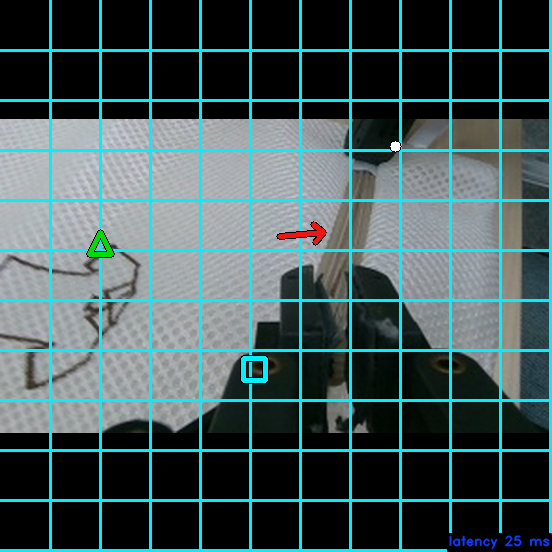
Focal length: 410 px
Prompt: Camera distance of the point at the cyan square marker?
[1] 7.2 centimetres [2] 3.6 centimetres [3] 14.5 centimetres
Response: [1]

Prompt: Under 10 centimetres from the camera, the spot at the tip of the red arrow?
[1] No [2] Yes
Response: [1]

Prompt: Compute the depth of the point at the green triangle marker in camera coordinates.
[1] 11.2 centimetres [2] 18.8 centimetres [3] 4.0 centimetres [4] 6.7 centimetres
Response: [2]

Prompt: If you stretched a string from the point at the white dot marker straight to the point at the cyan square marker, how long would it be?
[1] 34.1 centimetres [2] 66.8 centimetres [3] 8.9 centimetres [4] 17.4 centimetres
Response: [4]

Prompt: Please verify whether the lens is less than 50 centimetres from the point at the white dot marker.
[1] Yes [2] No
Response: [1]

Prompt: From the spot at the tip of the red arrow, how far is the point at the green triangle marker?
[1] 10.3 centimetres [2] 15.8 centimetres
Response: [1]

